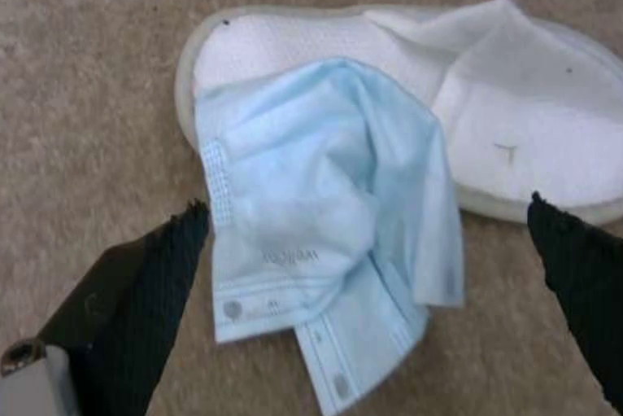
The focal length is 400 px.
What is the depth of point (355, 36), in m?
0.219
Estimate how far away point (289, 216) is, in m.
0.168
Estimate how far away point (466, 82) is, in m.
0.211
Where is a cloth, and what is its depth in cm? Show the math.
Pixel: (334, 208)
Edge pixels: (213, 249), (460, 226)
Apparent size = sqrt((460 - 213)^2 + (249 - 226)^2) = 248 px
True size ≈ 10.4 cm
Depth = focal length * true size / apparent size = 400 * 10.4 / 248 = 16.8 cm
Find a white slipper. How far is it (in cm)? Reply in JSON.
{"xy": [542, 112], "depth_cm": 21.3}
